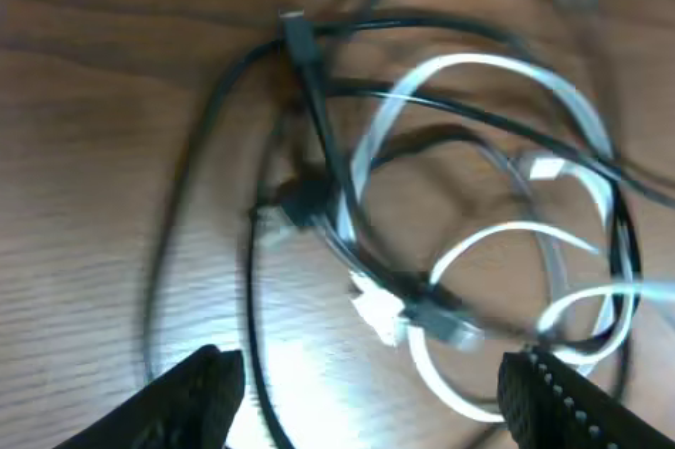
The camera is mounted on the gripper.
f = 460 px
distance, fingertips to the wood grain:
13 cm
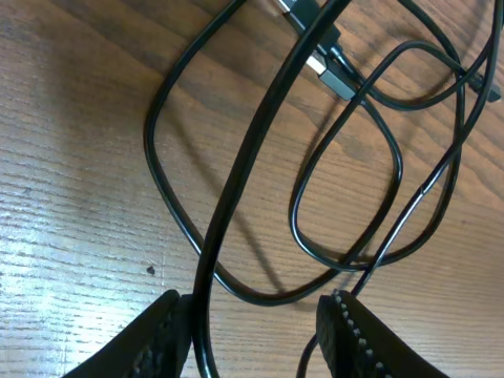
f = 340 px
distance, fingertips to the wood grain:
10 cm
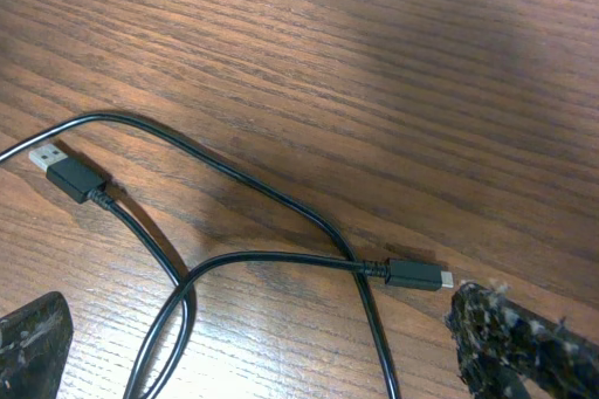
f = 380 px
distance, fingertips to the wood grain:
13 cm
